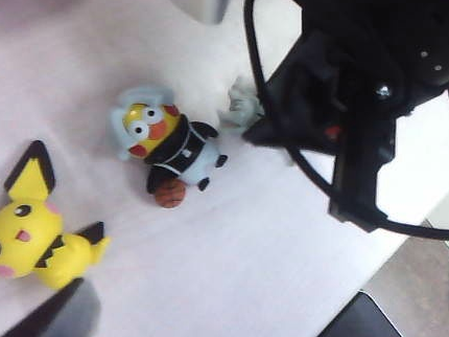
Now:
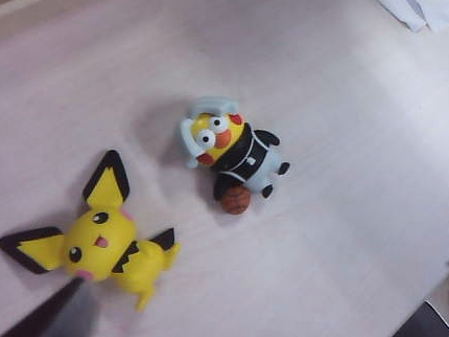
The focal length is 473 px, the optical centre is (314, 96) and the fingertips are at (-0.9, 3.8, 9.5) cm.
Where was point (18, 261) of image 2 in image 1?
out of view
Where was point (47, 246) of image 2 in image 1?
out of view
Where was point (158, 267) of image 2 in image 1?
[84, 261]
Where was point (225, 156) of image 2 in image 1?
[159, 148]
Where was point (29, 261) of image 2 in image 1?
out of view
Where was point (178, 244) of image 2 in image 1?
[107, 237]
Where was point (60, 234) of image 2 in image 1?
out of view
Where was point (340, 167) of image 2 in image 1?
[280, 161]
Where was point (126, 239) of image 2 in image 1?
[51, 233]
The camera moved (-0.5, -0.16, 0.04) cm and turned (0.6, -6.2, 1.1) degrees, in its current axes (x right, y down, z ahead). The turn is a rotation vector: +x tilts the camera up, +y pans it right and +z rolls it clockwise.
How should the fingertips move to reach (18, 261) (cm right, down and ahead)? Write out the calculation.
Match in image 1: out of view, so can't triangulate
Estimated depth ≈ 21.7 cm
Right of the camera = (x − centre x) × depth ÷ focal length = (18 − 314) × 21.7 ÷ 473 = -13.6 cm
Down from the camera = (y − centre y) × depth ÷ focal length = (261 − 96) × 21.7 ÷ 473 = 7.6 cm
Offset = (right, down, depth) − fingertips = (-13.6, 7.6, 21.7) − (-0.9, 3.8, 9.5) = (-12.7, 3.8, 12.2) cm
If I closed now, would that point be between the fingertips? no
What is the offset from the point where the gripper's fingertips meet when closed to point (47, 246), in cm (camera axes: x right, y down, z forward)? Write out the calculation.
Match in image 1: out of view, so can't triangulate
Estimated depth ≈ 21.8 cm
Right of the camera ≈ -12.2 cm
Down from the camera ≈ 6.8 cm
Offset = (right, down, depth) − fingertips = (-12.2, 6.8, 21.8) − (-0.9, 3.8, 9.5) = (-11.3, 3.0, 12.3) cm
If I closed now, would that point be between the fingertips? no
